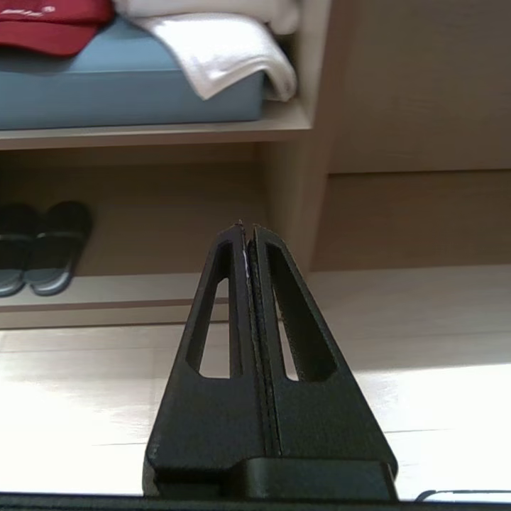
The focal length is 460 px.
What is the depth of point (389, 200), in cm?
125.3
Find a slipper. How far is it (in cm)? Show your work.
Location: (58, 245)
Opposite edges: (35, 239), (79, 256)
Span in the image = sqrt((79 - 35)^2 + (256 - 239)^2) = 47 px
Physical span: about 10.3 cm
Depth = focal length * physical span / span in the image = 460 * 10.3 / 47 = 100.8 cm
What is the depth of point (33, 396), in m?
0.835
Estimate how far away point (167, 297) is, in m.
0.909
